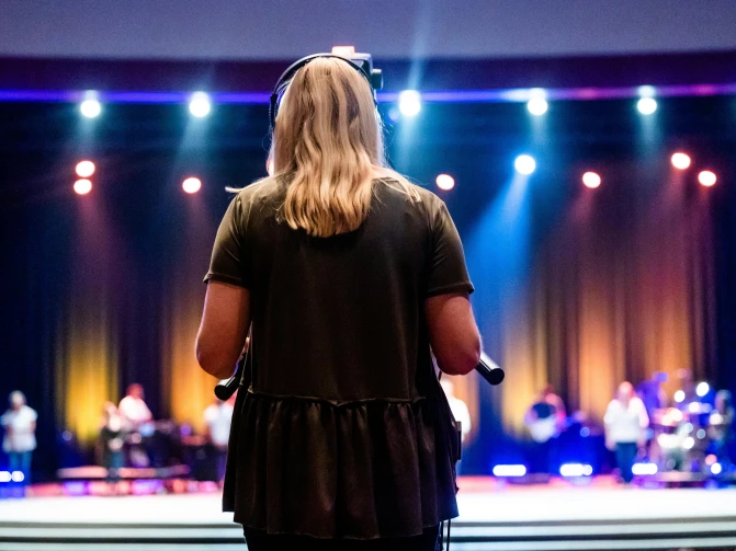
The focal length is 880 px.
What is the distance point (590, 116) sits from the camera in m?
12.7

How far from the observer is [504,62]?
10.5m

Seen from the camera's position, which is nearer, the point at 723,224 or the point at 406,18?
the point at 406,18

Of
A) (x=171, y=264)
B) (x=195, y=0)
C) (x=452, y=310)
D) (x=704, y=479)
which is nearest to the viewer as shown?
(x=452, y=310)

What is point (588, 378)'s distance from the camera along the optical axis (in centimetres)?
1489

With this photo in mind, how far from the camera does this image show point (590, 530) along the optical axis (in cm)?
782

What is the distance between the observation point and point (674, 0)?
9.35 meters

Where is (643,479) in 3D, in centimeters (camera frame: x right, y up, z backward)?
(383, -284, -1233)

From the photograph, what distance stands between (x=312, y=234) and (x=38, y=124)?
12029 mm

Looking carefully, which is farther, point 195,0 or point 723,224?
point 723,224

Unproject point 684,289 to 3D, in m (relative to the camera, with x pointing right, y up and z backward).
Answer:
(5.29, -0.24, -14.79)

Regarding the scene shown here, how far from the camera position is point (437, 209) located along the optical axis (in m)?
1.64

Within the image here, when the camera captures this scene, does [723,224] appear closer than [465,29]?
No

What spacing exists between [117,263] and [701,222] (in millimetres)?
9671

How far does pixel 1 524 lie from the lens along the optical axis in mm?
8217

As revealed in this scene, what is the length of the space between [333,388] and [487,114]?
37.4 ft

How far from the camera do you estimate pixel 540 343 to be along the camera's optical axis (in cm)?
1490

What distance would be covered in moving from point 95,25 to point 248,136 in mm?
3748

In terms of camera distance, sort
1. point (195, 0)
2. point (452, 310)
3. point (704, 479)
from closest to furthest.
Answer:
point (452, 310), point (195, 0), point (704, 479)

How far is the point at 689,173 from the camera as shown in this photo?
14.7m

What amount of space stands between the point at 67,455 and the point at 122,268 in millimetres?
3079

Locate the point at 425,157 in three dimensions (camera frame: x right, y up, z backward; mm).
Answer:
(930, 1934, -14393)

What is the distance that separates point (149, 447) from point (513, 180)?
7247 mm
